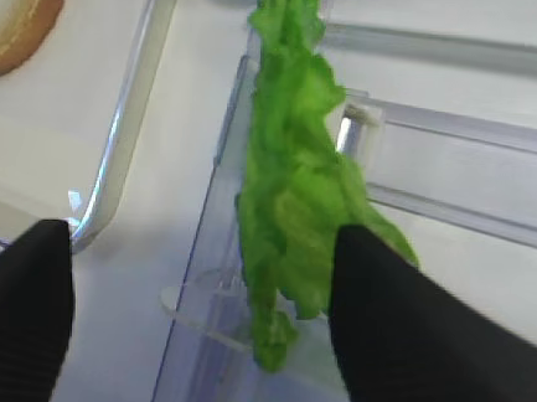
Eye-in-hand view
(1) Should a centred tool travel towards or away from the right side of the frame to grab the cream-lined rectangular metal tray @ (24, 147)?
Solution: away from
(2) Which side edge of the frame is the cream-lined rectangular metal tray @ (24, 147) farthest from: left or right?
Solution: right
